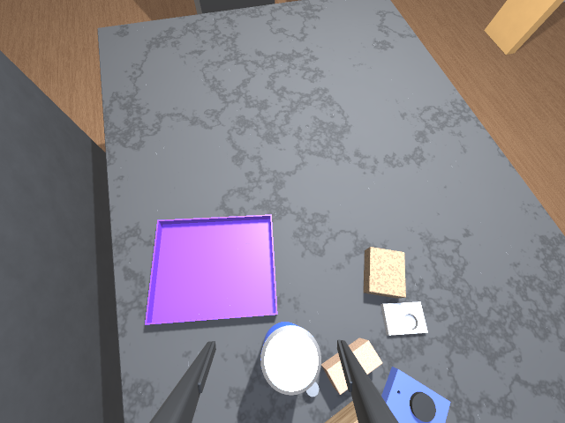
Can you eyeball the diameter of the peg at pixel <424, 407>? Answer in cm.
3 cm
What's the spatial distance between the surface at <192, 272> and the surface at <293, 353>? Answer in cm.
22 cm
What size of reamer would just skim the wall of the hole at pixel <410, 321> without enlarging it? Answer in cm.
2 cm
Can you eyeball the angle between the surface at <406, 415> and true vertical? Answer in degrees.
89 deg
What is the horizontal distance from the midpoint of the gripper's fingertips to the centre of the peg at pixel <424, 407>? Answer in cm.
23 cm
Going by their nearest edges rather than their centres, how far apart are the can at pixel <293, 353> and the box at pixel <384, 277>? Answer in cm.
12 cm
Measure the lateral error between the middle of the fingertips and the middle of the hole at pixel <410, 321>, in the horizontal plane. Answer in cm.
22 cm
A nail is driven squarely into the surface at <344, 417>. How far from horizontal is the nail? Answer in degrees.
0 deg
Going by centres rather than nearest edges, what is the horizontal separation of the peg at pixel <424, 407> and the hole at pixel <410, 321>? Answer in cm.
11 cm
